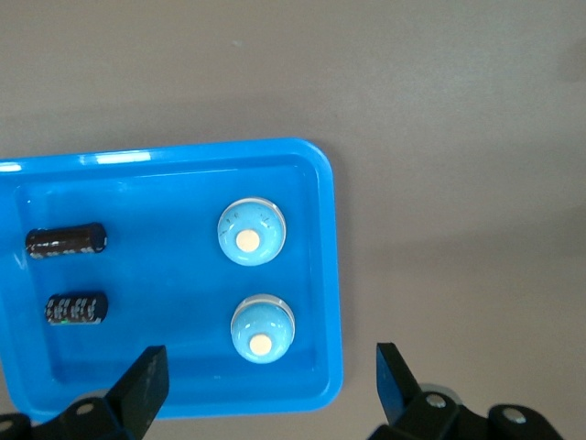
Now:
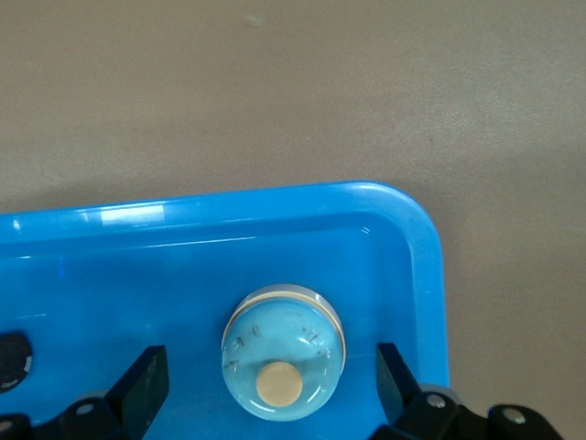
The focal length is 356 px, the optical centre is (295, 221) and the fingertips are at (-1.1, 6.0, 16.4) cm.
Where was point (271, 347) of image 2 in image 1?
[244, 223]
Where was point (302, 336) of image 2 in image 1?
[260, 219]
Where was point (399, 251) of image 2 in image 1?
[312, 177]
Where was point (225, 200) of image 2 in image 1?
[220, 146]
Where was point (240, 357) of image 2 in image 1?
[228, 228]
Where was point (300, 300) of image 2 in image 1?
[260, 203]
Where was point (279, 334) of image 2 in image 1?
[248, 217]
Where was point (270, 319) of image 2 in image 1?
[244, 210]
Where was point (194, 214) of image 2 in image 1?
[201, 154]
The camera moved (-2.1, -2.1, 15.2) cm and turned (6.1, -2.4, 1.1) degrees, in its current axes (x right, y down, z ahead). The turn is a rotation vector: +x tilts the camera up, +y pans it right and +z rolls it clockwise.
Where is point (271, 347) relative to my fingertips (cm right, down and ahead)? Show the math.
Same point in image 1: (244, 223)
Lens distortion: small
Corrected for the turn = (244, 223) rotated by (-6.1, 2.4, -1.1) degrees = (259, 262)
Disparity in y = 262 - 347 = -85 px
Pixels from centre = 262 - 221 = 41 px
Depth = (focal length * move down - pixels from centre * move ahead) / disparity = (356 * (-2.1) - 41 * 15.2) / (-85) = (-747.6 - 623.2) / (-85) = -1370.8 / (-85) = 16.1 cm
Right of the camera = (x - centre x) * depth / focal length = (271 - 295) * 16.1 / 356 = -1.1 cm
Down from the camera = (y - centre y) * depth / focal length = (347 - 221) * 16.1 / 356 = 5.7 cm
Offset = (right, down, depth) - fingertips = (-1.1, 5.7, 16.1) - (-1.1, 6.0, 16.4) = (0.0, -0.3, -0.3) cm
Between the fingers? yes
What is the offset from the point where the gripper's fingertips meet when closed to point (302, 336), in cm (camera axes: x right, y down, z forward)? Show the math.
Same point in image 1: (260, 219)
Lens distortion: small
Corrected for the turn = (260, 219) rotated by (-6.1, 2.4, -1.1) degrees = (275, 258)
Disparity in y = 258 - 336 = -78 px
Pixels from centre = 258 - 221 = 37 px
Depth = (focal length * move down - pixels from centre * move ahead) / disparity = (356 * (-2.1) - 37 * 15.2) / (-78) = (-747.6 - 562.4) / (-78) = -1310 / (-78) = 16.8 cm
Right of the camera = (x - centre x) * depth / focal length = (302 - 295) * 16.8 / 356 = 0.3 cm
Down from the camera = (y - centre y) * depth / focal length = (336 - 221) * 16.8 / 356 = 5.4 cm
Offset = (right, down, depth) - fingertips = (0.3, 5.4, 16.8) - (-1.1, 6.0, 16.4) = (1.4, -0.6, 0.4) cm
Between the fingers? yes
